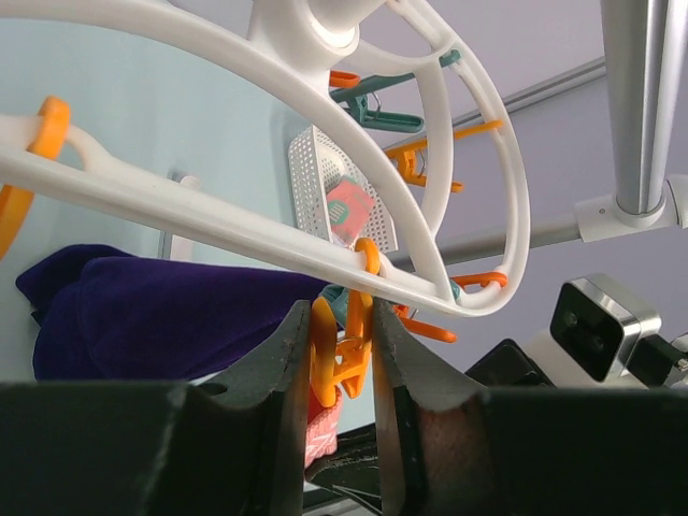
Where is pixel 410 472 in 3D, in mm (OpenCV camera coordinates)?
(11, 34, 66)

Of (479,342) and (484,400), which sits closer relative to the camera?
(484,400)

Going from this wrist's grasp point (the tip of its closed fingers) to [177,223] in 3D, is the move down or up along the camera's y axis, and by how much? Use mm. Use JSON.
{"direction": "up", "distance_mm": 25}

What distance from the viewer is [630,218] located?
233 millimetres

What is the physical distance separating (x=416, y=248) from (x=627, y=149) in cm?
10.4

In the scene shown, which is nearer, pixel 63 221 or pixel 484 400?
pixel 484 400

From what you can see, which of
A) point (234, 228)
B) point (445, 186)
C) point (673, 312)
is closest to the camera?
point (234, 228)

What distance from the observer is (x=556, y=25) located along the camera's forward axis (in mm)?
701

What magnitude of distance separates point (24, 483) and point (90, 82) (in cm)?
54.3

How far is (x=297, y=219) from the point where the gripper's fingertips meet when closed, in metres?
0.58

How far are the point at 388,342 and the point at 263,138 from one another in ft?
2.15

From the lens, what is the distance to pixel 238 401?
0.213 feet

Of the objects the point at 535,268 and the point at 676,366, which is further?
the point at 535,268

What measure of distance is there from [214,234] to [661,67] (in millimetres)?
133

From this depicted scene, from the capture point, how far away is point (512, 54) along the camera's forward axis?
748 mm

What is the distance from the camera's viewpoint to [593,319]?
0.20m

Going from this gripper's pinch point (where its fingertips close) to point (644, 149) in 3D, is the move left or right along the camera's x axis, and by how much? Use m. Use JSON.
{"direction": "right", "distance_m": 0.123}

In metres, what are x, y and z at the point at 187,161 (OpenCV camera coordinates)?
(-0.199, -0.128, 0.553)

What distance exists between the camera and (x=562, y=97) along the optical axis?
0.79m

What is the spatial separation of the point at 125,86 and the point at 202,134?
0.11 metres

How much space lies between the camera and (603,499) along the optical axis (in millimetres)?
29

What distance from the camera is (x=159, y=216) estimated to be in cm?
8.7

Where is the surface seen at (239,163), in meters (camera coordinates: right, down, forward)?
(-0.151, -0.144, 0.636)

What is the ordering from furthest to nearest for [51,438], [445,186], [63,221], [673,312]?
[673,312] > [63,221] > [445,186] > [51,438]

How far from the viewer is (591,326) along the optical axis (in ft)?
0.68

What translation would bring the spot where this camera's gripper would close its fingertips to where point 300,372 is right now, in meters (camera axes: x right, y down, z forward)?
(-0.008, 0.010, -0.047)

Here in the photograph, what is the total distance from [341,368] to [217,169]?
1.692 feet
